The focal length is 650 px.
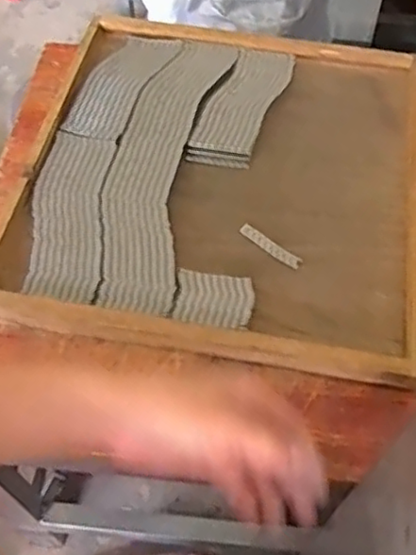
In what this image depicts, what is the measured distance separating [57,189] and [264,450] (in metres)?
0.376

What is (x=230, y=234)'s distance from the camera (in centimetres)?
62.7

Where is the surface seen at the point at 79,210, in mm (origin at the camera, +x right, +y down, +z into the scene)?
(-124, -65, 629)

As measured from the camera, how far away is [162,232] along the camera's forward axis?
0.619 metres

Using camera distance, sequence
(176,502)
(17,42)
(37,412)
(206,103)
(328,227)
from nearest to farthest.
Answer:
(37,412)
(328,227)
(206,103)
(176,502)
(17,42)

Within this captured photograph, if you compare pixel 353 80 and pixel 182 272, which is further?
pixel 353 80

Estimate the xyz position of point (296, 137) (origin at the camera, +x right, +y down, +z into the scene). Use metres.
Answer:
(0.098, -0.155, 0.703)

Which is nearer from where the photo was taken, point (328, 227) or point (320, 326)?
point (320, 326)

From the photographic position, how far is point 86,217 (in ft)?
2.043

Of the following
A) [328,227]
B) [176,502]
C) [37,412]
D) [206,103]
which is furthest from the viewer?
[176,502]

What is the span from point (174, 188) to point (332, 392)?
0.250m

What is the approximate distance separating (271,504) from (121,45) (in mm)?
570

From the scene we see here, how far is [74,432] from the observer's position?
0.369m

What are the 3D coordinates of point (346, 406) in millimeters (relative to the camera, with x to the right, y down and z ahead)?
(120, 110, 569)

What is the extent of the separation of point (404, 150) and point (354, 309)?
0.674 feet

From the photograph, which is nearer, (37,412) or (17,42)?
(37,412)

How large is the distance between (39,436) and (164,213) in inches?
12.23

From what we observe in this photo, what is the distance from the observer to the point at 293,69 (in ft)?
2.415

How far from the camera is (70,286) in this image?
23.10 inches

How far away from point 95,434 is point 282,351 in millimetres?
219

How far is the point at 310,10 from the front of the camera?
982 mm

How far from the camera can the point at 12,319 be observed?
23.16 inches

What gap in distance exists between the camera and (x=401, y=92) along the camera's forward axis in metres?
0.720
